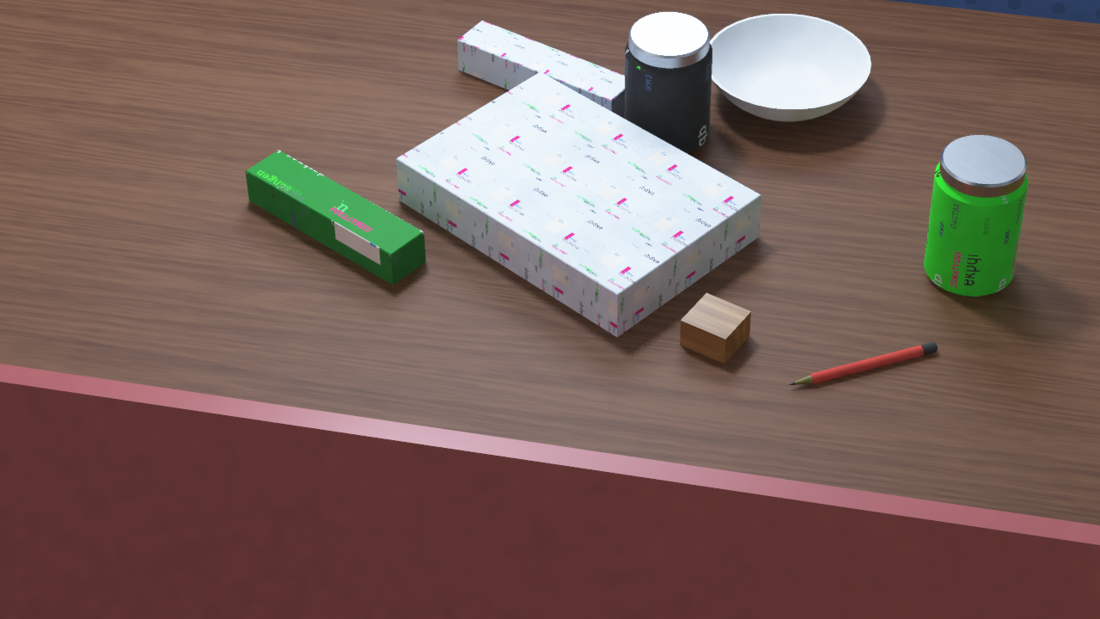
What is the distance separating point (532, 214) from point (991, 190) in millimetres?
411

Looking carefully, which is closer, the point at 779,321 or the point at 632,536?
the point at 632,536

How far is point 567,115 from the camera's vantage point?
86.36 inches

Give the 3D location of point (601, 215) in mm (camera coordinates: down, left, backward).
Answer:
(-86, -47, -2078)

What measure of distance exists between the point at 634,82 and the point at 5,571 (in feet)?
2.414

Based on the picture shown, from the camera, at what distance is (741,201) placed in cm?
209.0

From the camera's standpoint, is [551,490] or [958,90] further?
[958,90]

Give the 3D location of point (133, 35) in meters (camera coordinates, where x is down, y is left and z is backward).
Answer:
(-0.287, 0.436, -2.396)

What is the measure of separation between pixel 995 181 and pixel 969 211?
3.5 cm

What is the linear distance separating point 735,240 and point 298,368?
419mm

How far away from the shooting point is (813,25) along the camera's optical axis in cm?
232.5

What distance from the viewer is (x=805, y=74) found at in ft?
7.610

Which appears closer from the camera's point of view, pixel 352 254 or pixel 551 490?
pixel 551 490

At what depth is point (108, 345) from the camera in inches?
79.93

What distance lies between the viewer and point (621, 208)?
2.085 m

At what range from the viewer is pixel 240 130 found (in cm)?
226.8

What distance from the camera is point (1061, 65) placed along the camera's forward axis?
91.84 inches
